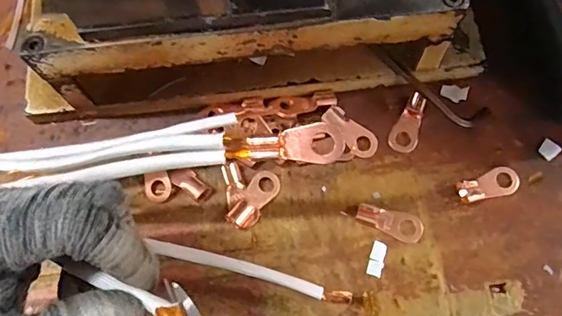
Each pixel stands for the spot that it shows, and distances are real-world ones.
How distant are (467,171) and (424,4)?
0.117 m

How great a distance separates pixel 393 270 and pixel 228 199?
0.114 meters

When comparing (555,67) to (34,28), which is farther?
(555,67)

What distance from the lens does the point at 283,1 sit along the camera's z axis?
0.860ft

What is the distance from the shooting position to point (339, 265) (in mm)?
314

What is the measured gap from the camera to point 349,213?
32.4 centimetres

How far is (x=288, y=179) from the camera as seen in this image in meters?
0.332

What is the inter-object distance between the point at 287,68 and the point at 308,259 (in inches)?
4.98

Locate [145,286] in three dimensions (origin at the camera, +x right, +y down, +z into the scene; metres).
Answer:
(-0.055, 0.052, 0.203)

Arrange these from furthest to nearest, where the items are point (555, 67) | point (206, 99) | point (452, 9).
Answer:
point (206, 99) > point (555, 67) > point (452, 9)

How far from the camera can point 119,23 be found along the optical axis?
0.859 ft

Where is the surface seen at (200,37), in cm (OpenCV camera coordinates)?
(-4.4, -6.6, 27.5)

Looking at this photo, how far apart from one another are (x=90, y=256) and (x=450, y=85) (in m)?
0.264

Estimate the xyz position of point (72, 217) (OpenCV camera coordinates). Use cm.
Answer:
(-7.6, 2.2, 18.5)

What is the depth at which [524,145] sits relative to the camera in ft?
1.094

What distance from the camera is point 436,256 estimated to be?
313 mm

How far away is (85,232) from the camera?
187 mm

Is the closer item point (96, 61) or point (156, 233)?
point (96, 61)

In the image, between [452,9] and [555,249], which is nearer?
[452,9]

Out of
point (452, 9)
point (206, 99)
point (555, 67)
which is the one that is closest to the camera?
point (452, 9)

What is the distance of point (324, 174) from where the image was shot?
1.092ft

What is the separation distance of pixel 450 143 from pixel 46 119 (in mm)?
273

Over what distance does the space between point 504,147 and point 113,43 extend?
252mm
